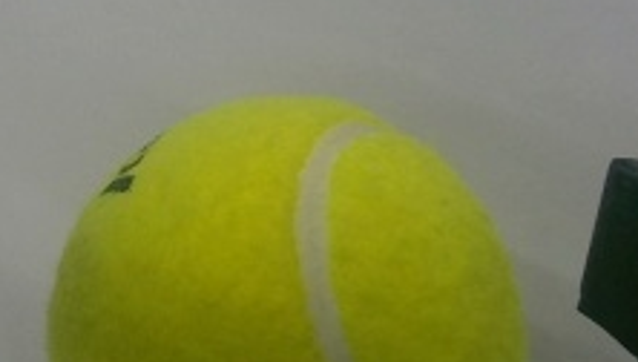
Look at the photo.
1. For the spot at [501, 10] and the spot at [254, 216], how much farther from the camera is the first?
7.9 centimetres
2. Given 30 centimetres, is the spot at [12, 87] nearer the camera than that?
yes
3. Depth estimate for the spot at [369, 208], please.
6.9 centimetres
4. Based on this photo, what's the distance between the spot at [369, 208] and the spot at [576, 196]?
7.7 centimetres
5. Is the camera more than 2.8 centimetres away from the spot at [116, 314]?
yes
